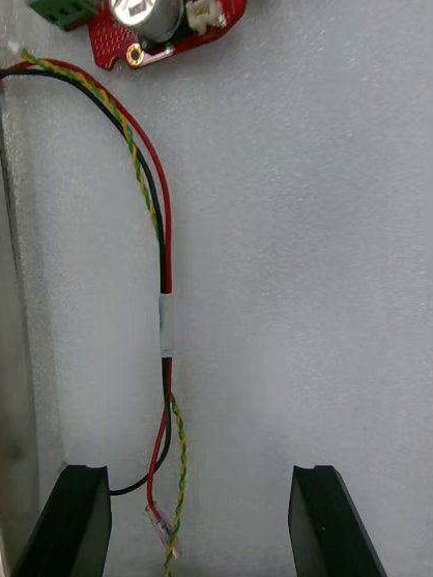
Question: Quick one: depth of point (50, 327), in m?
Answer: 0.157

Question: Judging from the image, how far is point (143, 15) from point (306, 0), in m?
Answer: 0.049

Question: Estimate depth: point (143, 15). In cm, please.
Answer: 10.2

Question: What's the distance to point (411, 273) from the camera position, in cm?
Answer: 12.9

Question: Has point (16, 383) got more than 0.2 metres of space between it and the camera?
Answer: Nope.

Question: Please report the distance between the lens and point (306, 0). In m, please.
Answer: 0.117

